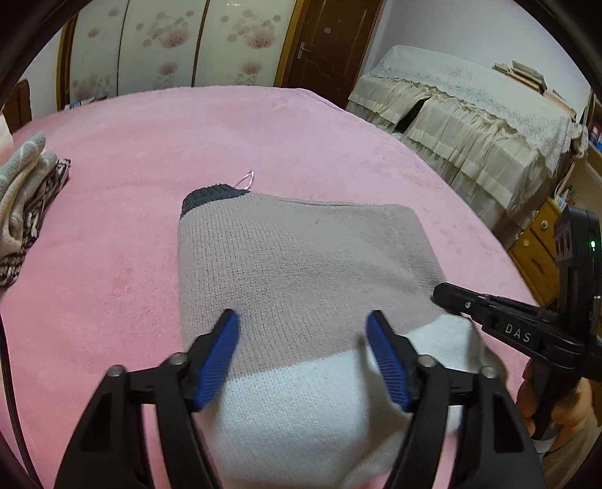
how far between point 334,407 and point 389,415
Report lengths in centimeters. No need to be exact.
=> 3 centimeters.
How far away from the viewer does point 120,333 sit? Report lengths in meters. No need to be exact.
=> 0.13 meters.
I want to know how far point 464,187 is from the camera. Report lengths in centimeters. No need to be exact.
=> 85 centimeters.
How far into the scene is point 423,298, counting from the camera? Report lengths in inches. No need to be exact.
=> 7 inches.
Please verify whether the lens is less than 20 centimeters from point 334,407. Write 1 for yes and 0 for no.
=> 1
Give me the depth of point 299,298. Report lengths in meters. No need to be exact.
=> 0.14 meters.
